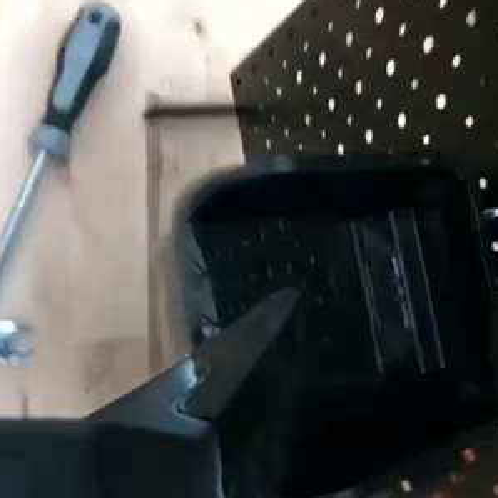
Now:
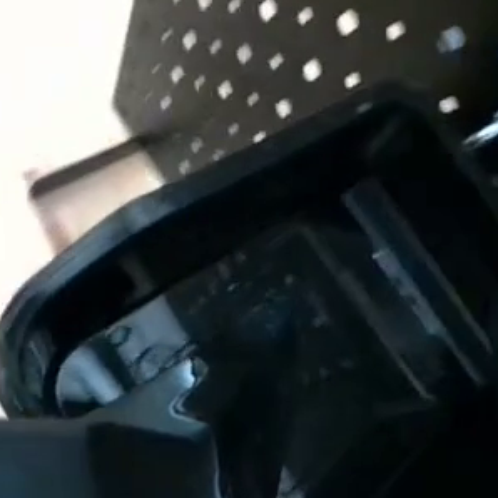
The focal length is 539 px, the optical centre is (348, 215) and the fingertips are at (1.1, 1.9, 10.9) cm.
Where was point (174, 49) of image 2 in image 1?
[309, 59]
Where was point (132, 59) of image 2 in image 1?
[270, 49]
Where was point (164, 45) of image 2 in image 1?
[303, 53]
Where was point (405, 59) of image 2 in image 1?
[464, 141]
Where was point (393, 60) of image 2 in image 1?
[458, 139]
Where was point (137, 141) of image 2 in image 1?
[237, 107]
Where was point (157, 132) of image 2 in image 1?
[259, 109]
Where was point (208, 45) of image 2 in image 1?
[336, 69]
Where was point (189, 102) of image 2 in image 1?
[299, 100]
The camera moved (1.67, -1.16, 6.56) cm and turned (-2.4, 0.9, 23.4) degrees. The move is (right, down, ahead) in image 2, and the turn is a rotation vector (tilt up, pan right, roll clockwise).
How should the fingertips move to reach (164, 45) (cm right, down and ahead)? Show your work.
Match in image 1: (303, 53)
Lens distortion: small
Corrected for the turn = (303, 53) rotated by (2.4, -0.9, -23.4) degrees = (228, 62)
Parallax in x = 228 - 164 = 64 px
Pixels from centre = 228 - 348 = -120 px
Depth = (focal length · move right - pixels from centre · move ahead) / parallax = (539 · 1.67 - (-120) · 6.56) / 64 = (900.13 - (-787.2)) / 64 = 1687.33 / 64 = 26.4 cm
Right of the camera = (x - centre x) · depth / focal length = (164 - 348) · 26.4 / 539 = -9.0 cm
Down from the camera = (y - centre y) · depth / focal length = (45 - 215) · 26.4 / 539 = -8.3 cm
Offset = (right, down, depth) - fingertips = (-9.0, -8.3, 26.4) - (1.1, 1.9, 10.9) = (-10.1, -10.2, 15.5) cm
Would closing now pinch that exact spot? no
